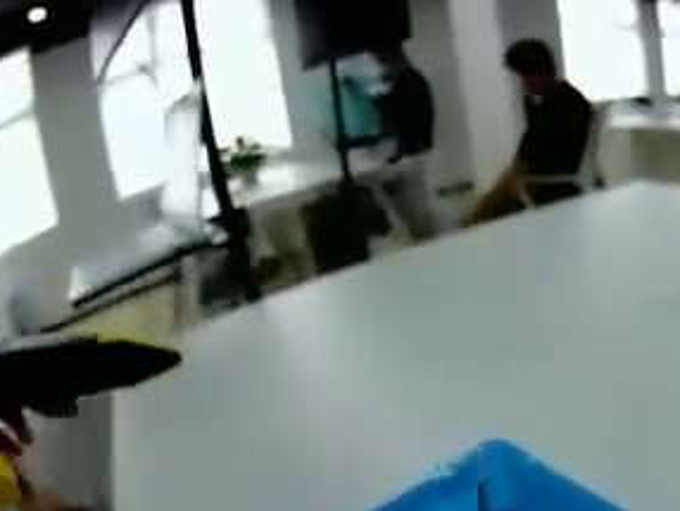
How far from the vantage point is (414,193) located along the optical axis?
7.656 feet

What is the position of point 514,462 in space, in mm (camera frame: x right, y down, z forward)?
(91, 112, 243)

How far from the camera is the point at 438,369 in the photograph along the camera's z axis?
45.6 centimetres

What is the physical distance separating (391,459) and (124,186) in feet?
13.447

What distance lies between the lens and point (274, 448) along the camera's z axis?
0.400 meters

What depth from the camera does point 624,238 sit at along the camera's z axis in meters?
0.686

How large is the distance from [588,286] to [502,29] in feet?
10.954

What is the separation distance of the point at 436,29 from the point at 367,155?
2668 mm

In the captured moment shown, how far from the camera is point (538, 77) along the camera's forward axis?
1956mm

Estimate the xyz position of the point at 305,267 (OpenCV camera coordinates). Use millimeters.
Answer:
(-198, 65, 2881)

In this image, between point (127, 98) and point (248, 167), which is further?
point (127, 98)

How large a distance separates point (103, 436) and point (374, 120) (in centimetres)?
145.7

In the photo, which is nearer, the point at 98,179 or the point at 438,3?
the point at 98,179

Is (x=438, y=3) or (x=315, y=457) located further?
(x=438, y=3)

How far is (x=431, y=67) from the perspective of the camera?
435.3 cm

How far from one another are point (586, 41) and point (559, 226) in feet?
15.192

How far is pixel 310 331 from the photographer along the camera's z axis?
24.34 inches

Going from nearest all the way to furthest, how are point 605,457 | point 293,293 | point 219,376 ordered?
point 605,457 < point 219,376 < point 293,293

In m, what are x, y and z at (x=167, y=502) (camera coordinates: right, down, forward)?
(-0.152, 0.188, 0.360)

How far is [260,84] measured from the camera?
4.101m

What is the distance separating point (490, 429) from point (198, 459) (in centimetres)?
25.4

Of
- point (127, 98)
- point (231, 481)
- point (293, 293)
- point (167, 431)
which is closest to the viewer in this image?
point (231, 481)

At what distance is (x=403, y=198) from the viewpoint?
2355 millimetres
